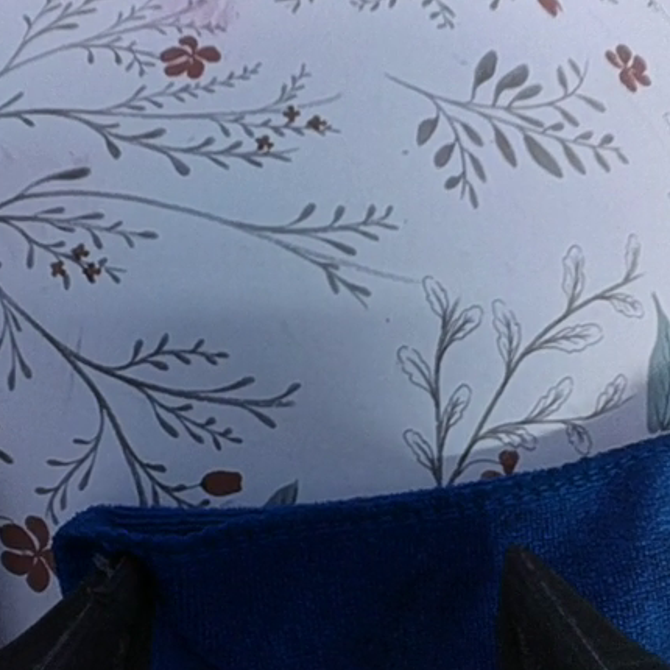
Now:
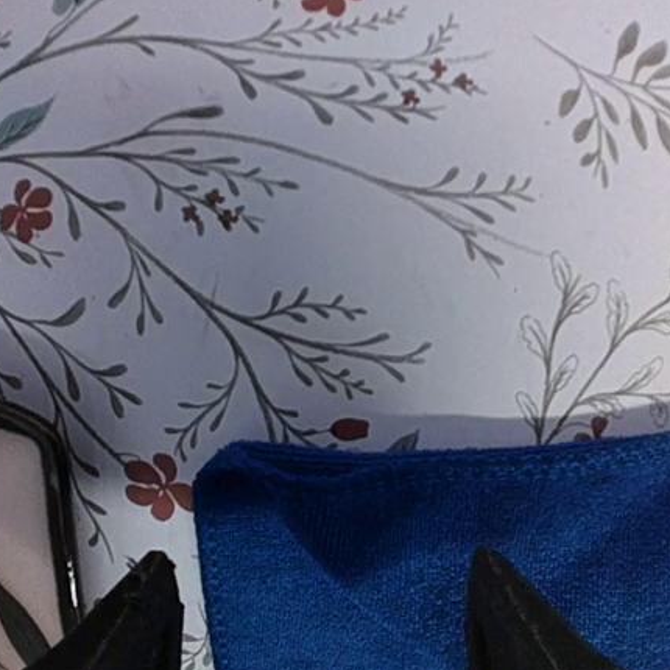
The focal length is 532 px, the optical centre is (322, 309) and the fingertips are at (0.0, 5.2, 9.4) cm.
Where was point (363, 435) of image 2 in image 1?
[237, 489]
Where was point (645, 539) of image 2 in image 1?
[587, 581]
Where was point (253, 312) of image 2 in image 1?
[115, 362]
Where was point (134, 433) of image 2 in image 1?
[7, 495]
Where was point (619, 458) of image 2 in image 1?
[535, 490]
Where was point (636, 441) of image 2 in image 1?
[551, 470]
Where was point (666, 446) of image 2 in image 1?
[588, 469]
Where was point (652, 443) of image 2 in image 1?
[571, 468]
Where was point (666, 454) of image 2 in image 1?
[590, 478]
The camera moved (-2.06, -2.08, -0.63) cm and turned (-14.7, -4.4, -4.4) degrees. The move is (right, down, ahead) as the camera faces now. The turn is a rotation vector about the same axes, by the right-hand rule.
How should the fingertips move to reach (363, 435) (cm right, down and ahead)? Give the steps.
Match in image 1: (237, 489)
Lens distortion: small
With the camera's turn undone = (237, 489) rotated by (14.7, 4.4, 4.4) degrees = (274, 340)
Disparity in y = 340 - 435 = -95 px
Pixels from centre = 340 - 309 = 31 px
Depth = (focal length * move down - pixels from centre * move ahead) / disparity = (532 * (-2.08) - 31 * (-0.63)) / (-95) = (-1106.56 - (-19.53)) / (-95) = -1087.03 / (-95) = 11.4 cm
Right of the camera = (x - centre x) * depth / focal length = (363 - 322) * 11.4 / 532 = 0.9 cm
Down from the camera = (y - centre y) * depth / focal length = (435 - 309) * 11.4 / 532 = 2.7 cm
From the fingertips = (right, down, depth) - fingertips = (0.9, 2.7, 11.4) - (0.0, 5.2, 9.4) = (0.9, -2.5, 2.0) cm
Would closing now pinch that exact spot? no
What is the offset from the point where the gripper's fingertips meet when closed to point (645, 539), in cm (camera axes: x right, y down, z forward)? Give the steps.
Match in image 1: (587, 581)
Lens distortion: too large to triangulate
Depth by eye: about 10.6 cm
Right of the camera: about 8.0 cm
Down from the camera: about 5.7 cm
From the fingertips = (right, down, depth) - fingertips = (8.0, 5.7, 10.6) - (0.0, 5.2, 9.4) = (8.0, 0.5, 1.2) cm
Would closing now pinch that exact spot? no
